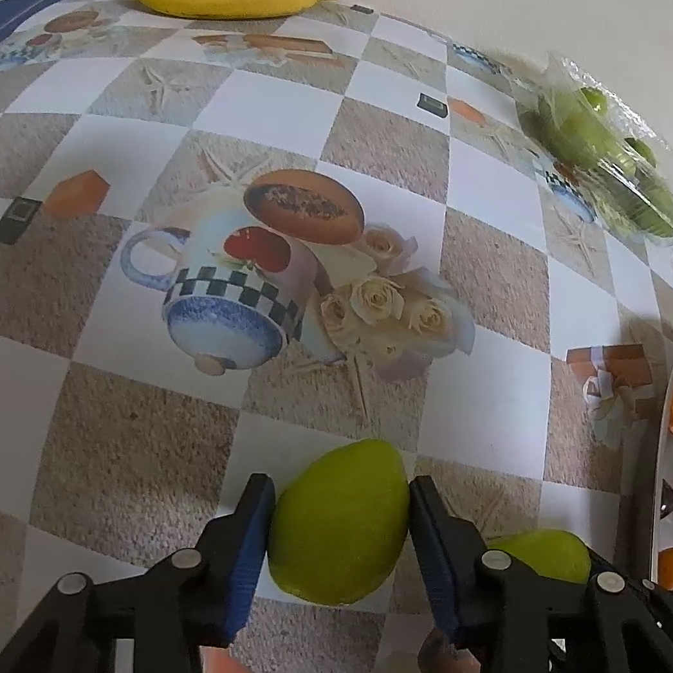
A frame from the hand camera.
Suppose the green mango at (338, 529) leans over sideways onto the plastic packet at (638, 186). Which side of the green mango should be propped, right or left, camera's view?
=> right
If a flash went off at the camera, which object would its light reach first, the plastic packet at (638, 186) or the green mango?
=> the green mango
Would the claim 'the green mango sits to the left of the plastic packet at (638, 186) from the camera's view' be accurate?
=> yes
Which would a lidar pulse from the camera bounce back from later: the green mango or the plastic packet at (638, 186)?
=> the plastic packet
